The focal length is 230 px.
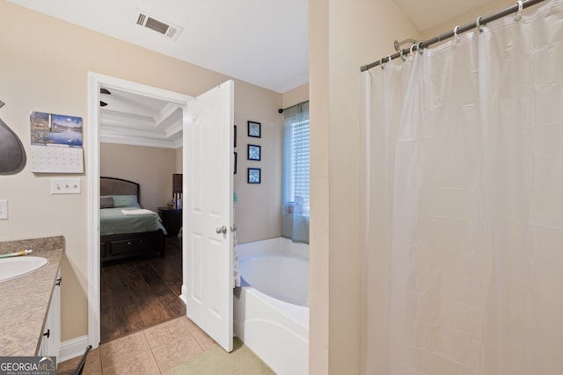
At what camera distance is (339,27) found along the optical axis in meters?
1.04

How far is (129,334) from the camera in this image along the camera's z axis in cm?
196

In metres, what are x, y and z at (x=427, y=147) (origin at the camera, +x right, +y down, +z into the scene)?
(0.63, -0.18, 1.00)

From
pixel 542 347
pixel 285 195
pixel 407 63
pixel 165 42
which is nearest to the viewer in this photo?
pixel 542 347

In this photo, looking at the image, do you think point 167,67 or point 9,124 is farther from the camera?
point 167,67

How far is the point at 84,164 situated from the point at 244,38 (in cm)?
159

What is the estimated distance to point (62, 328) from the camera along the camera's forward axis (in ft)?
5.54

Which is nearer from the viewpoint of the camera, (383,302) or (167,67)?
(383,302)

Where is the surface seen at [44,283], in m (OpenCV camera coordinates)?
(-1.11, 0.45, 1.08)

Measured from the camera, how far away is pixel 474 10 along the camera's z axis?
138 centimetres

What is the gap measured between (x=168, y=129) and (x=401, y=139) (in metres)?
5.58

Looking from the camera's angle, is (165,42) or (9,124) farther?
(165,42)

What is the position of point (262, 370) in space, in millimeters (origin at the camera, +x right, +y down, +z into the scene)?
(-133, 1286, 1614)

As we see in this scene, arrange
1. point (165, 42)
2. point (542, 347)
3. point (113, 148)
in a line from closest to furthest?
point (542, 347) < point (165, 42) < point (113, 148)

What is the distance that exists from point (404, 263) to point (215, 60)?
229 centimetres

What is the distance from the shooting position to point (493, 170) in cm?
84

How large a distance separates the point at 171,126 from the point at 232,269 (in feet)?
14.8

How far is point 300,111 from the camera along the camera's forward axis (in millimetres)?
2672

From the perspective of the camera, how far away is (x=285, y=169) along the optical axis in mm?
2871

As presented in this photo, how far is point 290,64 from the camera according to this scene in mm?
2279

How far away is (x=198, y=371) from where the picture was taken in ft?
5.24

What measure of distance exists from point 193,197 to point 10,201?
117cm

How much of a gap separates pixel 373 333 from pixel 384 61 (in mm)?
1312
